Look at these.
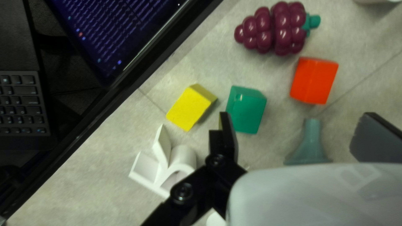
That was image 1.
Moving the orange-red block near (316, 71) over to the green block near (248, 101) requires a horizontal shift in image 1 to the left.
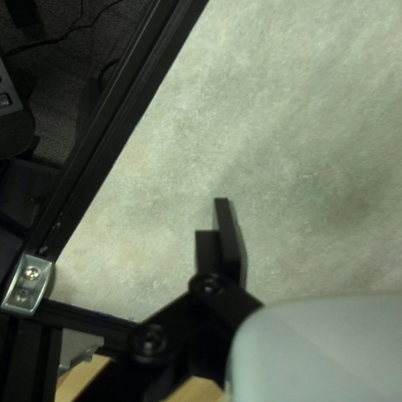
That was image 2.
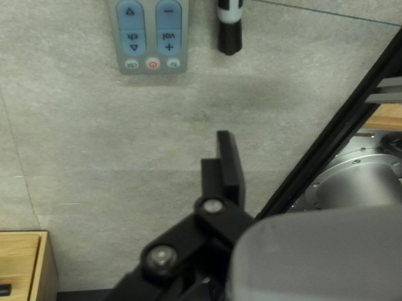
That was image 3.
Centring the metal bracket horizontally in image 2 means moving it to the right.
